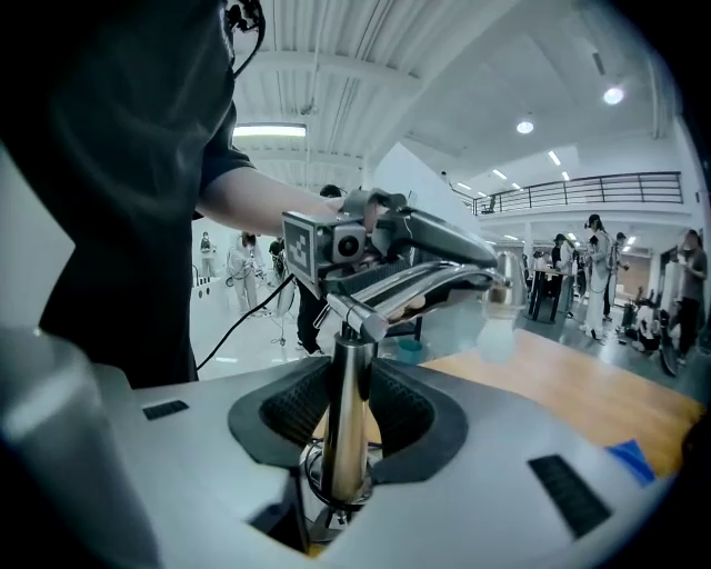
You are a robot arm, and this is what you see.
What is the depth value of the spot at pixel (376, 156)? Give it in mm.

2346 mm.

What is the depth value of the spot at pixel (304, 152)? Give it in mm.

2579 mm.

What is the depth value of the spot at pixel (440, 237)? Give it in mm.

126 mm.

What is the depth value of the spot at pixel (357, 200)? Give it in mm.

157 mm.

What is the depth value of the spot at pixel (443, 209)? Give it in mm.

3744 mm.

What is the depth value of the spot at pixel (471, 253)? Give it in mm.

113 mm.

